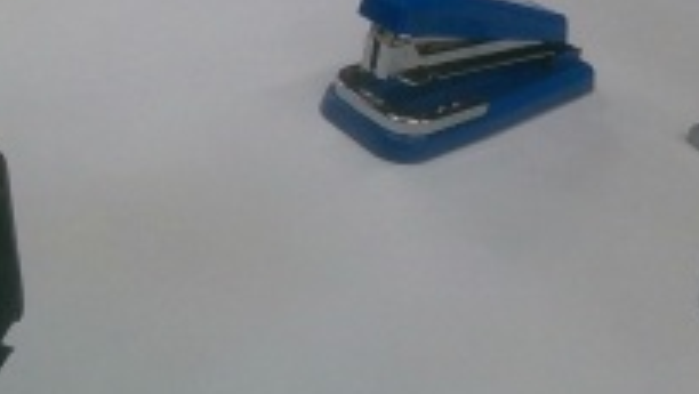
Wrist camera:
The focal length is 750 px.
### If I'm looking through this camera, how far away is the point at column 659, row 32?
44.3 cm

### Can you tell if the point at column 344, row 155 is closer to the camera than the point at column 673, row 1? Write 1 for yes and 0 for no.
1

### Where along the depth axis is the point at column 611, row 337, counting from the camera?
23.3 cm

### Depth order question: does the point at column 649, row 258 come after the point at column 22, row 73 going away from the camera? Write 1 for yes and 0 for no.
0

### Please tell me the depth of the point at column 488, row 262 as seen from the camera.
25.4 cm

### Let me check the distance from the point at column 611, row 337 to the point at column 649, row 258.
4.7 cm

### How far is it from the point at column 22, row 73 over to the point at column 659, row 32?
35.2 cm

